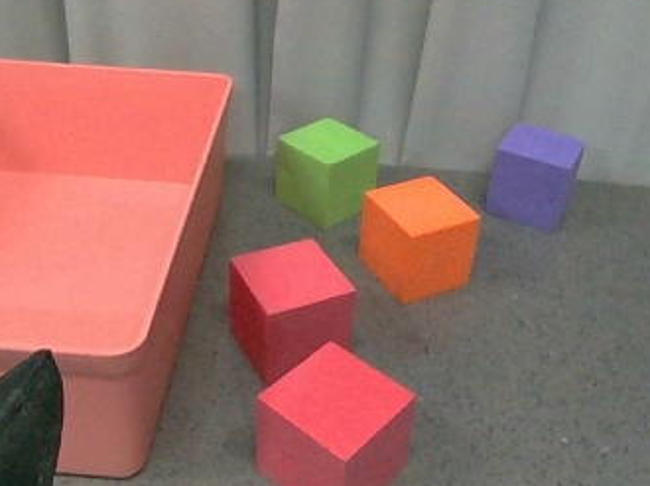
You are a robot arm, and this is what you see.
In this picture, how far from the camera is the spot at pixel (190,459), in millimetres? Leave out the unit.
438

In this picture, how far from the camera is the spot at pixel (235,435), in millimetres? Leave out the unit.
454

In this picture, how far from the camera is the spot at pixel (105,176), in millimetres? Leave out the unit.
675

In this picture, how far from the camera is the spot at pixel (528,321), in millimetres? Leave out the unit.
557

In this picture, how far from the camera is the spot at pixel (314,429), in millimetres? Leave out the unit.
385

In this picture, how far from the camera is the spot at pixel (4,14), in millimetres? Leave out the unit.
679

